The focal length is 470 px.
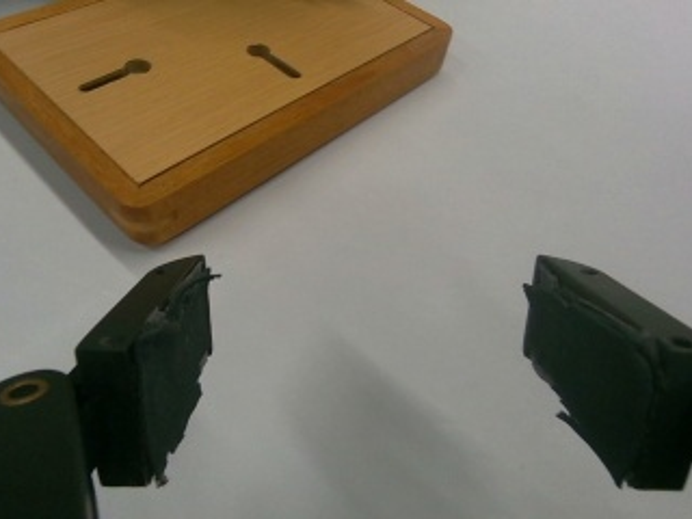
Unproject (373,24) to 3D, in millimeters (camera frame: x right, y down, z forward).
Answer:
(12, -106, 211)

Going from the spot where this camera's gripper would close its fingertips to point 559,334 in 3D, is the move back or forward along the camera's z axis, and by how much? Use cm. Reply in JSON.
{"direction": "back", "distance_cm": 2.7}

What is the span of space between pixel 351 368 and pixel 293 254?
45mm

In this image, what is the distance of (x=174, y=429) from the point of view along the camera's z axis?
0.247ft

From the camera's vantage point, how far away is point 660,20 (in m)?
0.292

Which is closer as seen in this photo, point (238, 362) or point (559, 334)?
point (559, 334)

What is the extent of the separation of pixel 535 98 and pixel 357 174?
105mm

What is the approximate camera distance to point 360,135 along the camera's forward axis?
19.9 centimetres

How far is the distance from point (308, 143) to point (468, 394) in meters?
0.107

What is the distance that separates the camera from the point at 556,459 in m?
0.133

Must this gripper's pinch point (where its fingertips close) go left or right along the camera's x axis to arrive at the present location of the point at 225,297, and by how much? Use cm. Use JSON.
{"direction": "left", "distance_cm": 4.3}

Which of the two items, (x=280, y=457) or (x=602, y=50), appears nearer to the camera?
(x=280, y=457)

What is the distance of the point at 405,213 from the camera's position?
0.584 ft

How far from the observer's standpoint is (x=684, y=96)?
0.245 metres

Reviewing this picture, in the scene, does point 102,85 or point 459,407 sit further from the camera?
point 102,85

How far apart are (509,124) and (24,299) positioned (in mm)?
202

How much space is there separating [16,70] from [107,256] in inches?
3.19

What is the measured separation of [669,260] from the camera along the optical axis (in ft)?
0.589

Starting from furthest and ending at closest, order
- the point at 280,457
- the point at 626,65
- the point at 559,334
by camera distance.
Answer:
the point at 626,65, the point at 280,457, the point at 559,334

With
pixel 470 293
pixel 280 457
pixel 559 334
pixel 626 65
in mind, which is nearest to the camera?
pixel 559 334

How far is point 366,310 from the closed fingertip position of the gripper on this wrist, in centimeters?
4.1

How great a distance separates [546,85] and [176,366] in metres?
0.229

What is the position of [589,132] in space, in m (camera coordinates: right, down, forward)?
(0.111, -0.058, 0.218)

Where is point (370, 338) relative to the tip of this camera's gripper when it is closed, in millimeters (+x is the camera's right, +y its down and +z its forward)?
(3, 16, 35)

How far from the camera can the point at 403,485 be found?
0.124 metres

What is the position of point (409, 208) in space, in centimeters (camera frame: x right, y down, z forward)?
(2.4, -1.9, 18.0)

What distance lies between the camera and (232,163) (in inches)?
6.13
